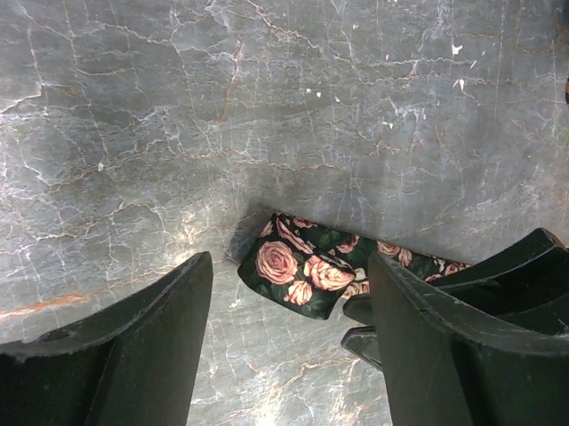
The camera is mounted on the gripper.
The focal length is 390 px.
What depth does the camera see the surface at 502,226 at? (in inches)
I'd estimate 13.7 inches.
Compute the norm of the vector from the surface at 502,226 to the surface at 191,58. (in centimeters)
It's about 30.8 centimeters.
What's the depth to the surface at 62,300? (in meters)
Approximately 0.183 meters.
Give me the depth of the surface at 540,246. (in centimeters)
The surface at 540,246 sits about 20.2 centimeters away.
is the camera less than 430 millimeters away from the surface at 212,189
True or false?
True
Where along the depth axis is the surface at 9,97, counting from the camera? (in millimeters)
That's 154 millimeters.
